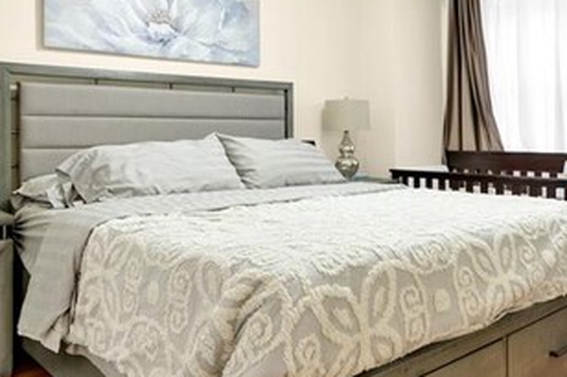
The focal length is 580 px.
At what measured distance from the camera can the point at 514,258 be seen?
1.92 metres

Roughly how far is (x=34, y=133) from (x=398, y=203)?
1859mm

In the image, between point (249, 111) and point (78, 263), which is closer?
point (78, 263)

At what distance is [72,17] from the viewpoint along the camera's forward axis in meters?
3.17

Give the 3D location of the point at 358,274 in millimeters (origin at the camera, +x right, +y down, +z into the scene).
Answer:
(183, 213, 1463)

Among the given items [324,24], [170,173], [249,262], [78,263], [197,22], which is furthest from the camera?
[324,24]

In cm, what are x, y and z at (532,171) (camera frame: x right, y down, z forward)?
(190, -13, 450)

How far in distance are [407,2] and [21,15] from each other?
3.03 meters

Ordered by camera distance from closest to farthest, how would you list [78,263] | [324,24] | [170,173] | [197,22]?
[78,263] → [170,173] → [197,22] → [324,24]

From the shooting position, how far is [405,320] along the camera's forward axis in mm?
1521

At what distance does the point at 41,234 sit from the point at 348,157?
2539mm

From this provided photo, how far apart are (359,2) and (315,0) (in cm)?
53

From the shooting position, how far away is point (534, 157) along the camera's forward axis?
4.50 m

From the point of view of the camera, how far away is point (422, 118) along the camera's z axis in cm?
495

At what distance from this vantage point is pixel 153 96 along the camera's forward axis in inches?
133

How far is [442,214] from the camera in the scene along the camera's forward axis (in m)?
2.19

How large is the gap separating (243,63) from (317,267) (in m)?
2.80

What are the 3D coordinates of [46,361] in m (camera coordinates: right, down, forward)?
(-0.99, 0.72, 2.43)

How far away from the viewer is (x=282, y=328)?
1.28 meters

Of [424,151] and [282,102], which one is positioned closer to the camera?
[282,102]

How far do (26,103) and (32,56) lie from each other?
1.09ft

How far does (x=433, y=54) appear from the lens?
16.6 feet
